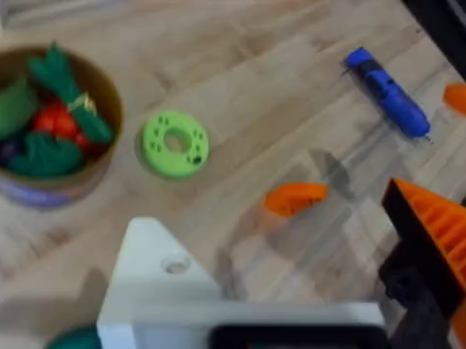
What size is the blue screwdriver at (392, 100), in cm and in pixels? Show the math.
Physical size ≈ 24.0 cm
Opposite edges: (350, 54), (430, 141)
Size in pixels = √((430 - 350)² + (141 - 54)²) = 118 px
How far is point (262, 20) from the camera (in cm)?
62.9
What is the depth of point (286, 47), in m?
0.632
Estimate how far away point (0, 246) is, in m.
0.354
